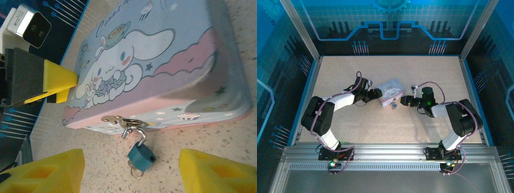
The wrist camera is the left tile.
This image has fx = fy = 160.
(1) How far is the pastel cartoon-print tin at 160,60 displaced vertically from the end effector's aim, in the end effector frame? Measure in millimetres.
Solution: Move 52 mm up.
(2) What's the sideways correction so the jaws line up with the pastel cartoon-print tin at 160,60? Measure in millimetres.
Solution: From here, 17 mm right.
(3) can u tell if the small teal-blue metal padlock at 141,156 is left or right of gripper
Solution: I'd say right.
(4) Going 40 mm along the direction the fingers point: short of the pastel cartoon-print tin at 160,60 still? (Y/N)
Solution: N
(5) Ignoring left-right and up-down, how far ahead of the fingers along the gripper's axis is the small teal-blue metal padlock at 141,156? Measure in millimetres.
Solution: Close to 40 mm.
